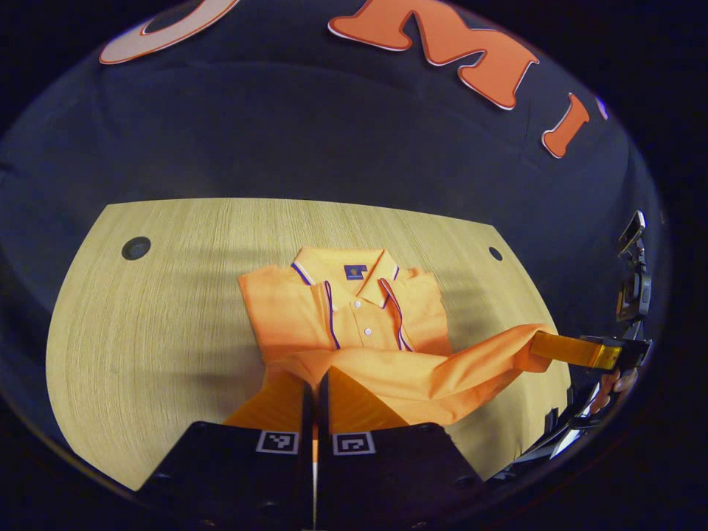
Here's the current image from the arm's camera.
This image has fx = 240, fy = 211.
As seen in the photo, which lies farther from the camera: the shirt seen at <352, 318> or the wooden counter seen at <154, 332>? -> the shirt
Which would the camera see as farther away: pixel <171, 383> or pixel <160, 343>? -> pixel <160, 343>
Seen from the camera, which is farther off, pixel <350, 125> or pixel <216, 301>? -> pixel <350, 125>
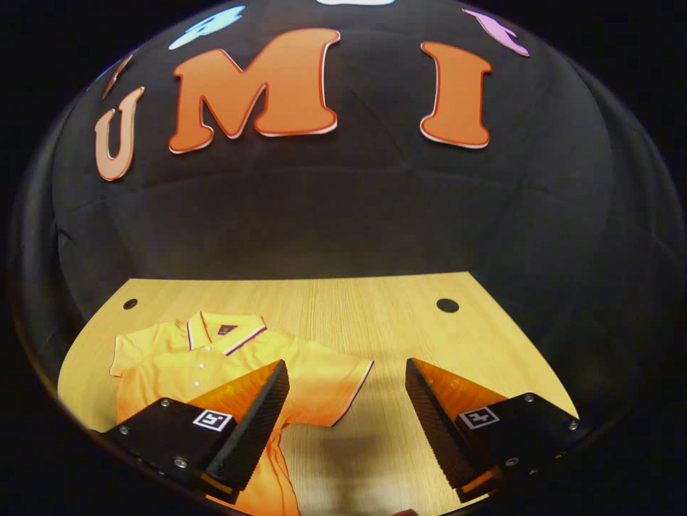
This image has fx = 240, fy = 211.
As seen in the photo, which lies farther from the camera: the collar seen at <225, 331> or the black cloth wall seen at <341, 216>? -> the black cloth wall
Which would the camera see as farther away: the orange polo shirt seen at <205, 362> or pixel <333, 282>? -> pixel <333, 282>
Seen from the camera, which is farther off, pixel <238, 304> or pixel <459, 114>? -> pixel <238, 304>
